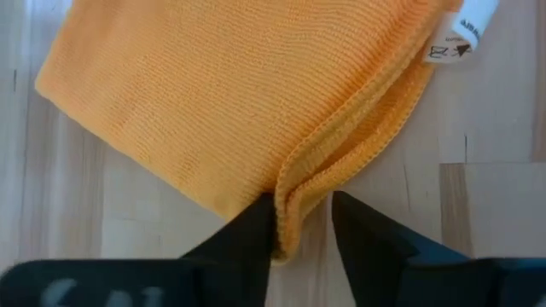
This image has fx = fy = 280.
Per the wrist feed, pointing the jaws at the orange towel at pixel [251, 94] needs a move up.
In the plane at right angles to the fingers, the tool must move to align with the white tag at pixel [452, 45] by 5.1 cm right and 5.9 cm up.
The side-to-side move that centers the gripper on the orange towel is 2.0 cm left.
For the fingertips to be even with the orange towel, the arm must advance 2.1 cm.
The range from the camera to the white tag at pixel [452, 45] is 9.5 cm.
